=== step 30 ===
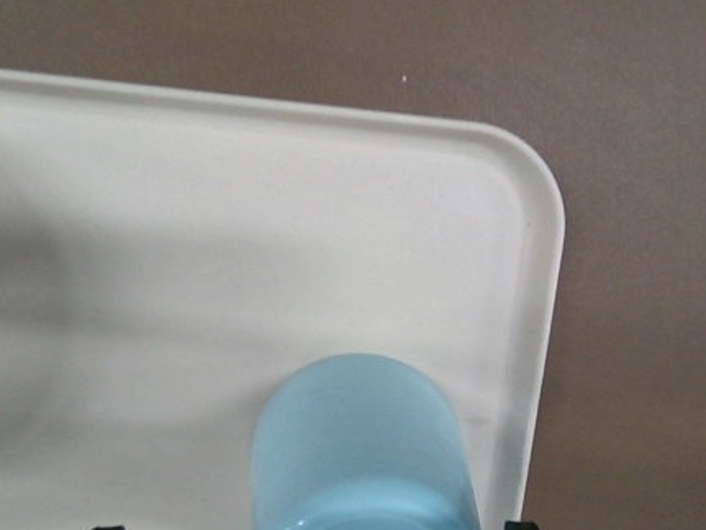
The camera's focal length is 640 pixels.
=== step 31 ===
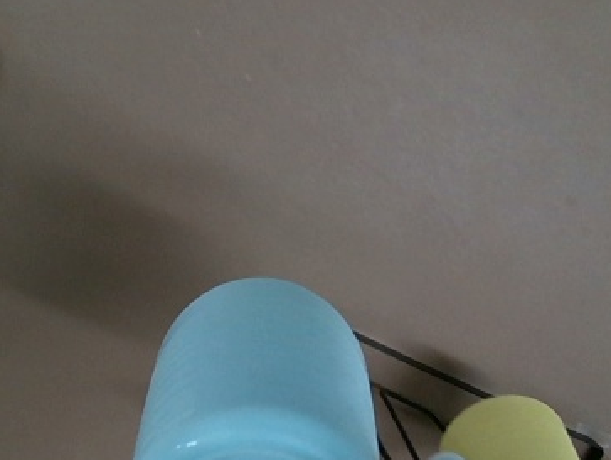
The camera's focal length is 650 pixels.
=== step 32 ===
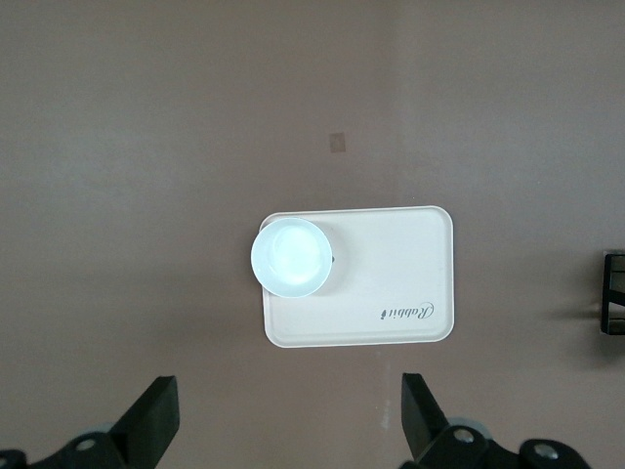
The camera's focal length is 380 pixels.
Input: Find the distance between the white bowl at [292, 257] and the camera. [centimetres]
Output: 59.1 cm
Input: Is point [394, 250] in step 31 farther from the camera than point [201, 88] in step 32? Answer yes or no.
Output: No
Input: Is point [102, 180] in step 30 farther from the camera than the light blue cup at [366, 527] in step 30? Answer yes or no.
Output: Yes
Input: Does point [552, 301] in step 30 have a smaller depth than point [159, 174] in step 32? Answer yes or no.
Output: Yes
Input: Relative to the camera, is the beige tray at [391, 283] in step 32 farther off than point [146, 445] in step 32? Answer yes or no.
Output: Yes
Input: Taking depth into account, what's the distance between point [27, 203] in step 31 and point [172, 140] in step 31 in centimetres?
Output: 9.6 cm
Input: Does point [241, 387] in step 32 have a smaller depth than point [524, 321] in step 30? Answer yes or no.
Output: No
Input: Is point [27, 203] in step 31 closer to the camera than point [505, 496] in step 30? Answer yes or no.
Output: No
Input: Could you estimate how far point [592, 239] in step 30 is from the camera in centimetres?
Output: 22.2 cm
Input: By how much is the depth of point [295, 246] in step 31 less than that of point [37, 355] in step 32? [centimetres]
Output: 20.7 cm
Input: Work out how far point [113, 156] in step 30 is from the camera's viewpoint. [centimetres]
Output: 20.8 cm
